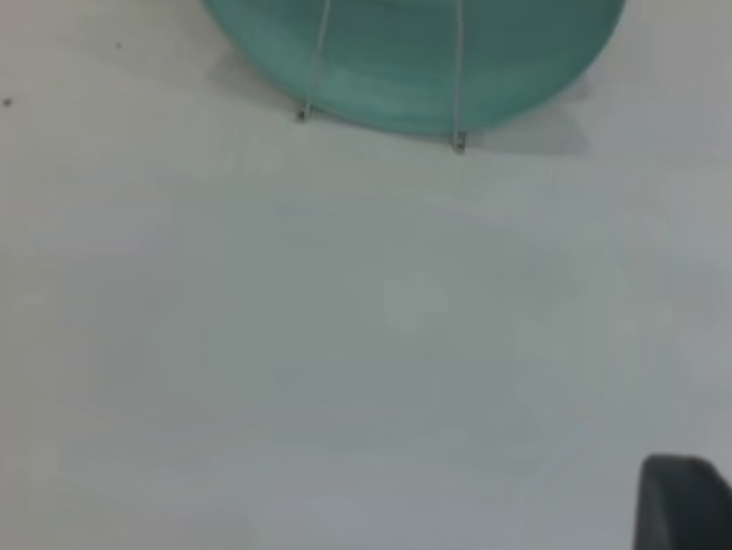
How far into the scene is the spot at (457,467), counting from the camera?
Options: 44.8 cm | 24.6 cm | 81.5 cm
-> 44.8 cm
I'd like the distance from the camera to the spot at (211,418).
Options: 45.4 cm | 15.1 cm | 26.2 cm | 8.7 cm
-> 45.4 cm
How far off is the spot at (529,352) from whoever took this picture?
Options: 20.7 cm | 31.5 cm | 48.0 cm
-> 48.0 cm
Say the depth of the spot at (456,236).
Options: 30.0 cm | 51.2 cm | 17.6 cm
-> 51.2 cm
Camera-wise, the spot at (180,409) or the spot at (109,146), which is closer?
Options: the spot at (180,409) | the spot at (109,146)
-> the spot at (180,409)
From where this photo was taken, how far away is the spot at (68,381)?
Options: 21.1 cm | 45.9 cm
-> 45.9 cm
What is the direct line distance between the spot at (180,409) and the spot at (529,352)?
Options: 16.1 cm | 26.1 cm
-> 16.1 cm
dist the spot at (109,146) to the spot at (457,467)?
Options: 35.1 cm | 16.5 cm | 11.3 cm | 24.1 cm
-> 24.1 cm
